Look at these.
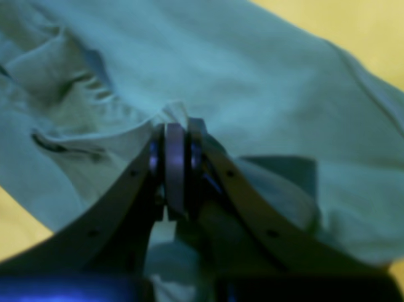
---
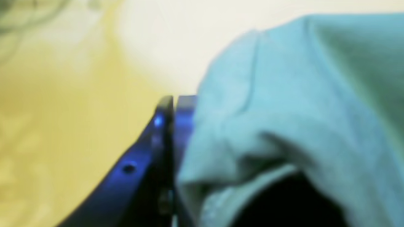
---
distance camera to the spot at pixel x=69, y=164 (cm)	26
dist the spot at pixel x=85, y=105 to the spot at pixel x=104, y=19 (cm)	8
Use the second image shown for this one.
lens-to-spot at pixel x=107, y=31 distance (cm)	30
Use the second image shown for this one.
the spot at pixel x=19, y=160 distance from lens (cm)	28
